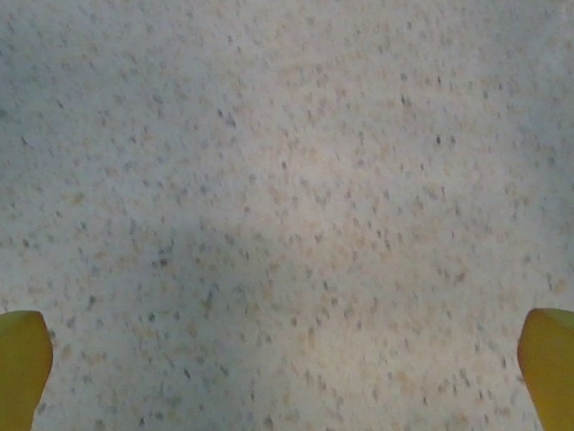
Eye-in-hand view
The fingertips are 7.2 cm off the countertop.
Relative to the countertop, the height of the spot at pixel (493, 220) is 0.0 cm.
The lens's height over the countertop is 16.9 cm.
